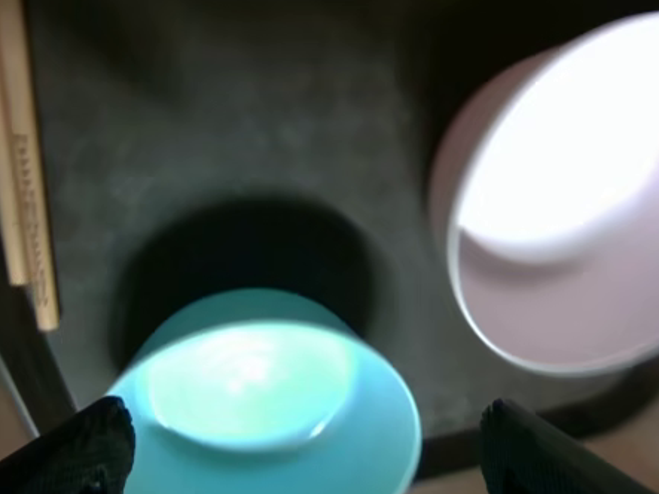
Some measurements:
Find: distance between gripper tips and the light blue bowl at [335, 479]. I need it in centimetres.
around 13.2 cm
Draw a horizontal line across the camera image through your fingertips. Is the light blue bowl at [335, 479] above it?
no
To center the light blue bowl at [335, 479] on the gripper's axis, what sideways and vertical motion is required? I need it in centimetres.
right by 1.6 cm, down by 10.8 cm
